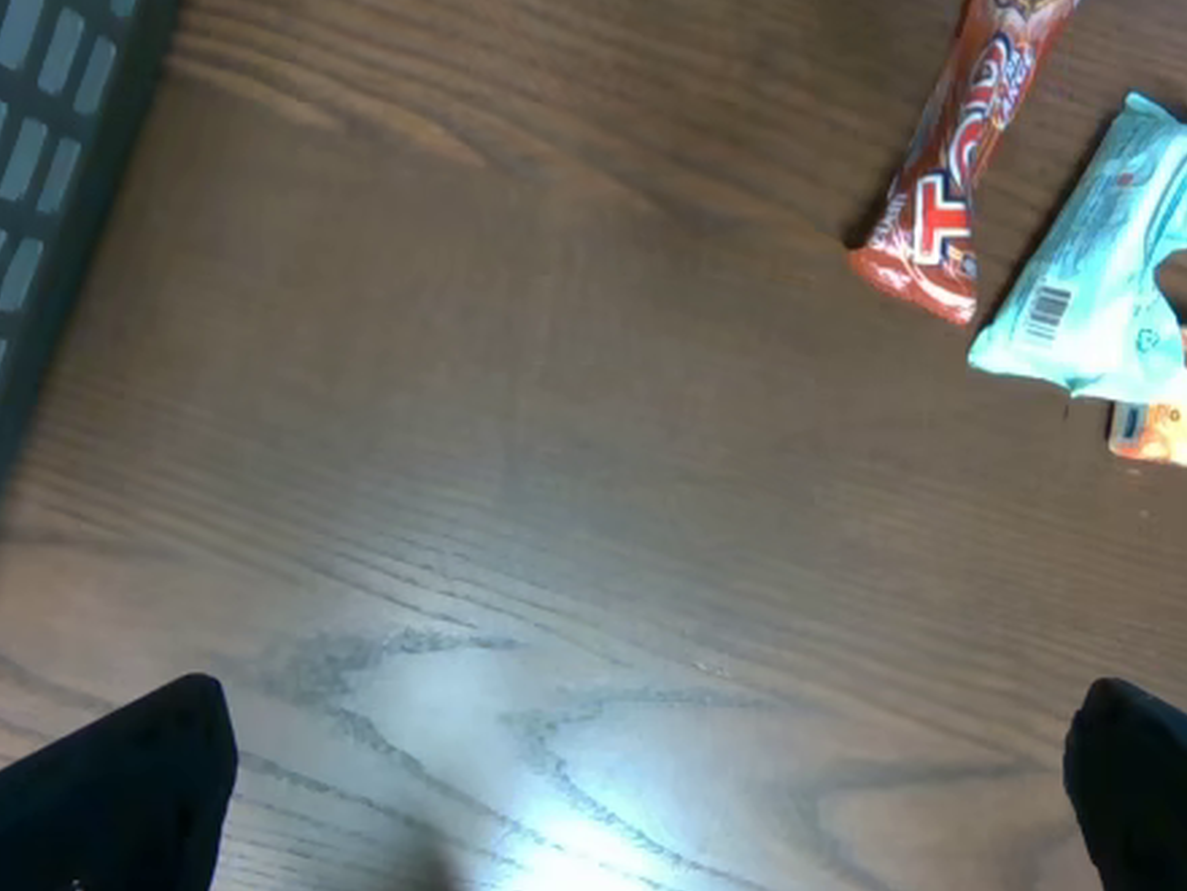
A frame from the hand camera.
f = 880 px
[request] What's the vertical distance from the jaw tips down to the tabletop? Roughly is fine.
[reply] 265 millimeters.
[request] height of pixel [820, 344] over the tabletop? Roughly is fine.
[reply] 0 millimeters.
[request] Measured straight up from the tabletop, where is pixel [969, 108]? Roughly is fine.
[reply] 24 millimeters.
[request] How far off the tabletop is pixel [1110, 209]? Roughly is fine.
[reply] 37 millimeters.
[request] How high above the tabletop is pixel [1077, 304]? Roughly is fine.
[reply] 37 millimeters.
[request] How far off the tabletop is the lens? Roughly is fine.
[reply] 360 millimeters.
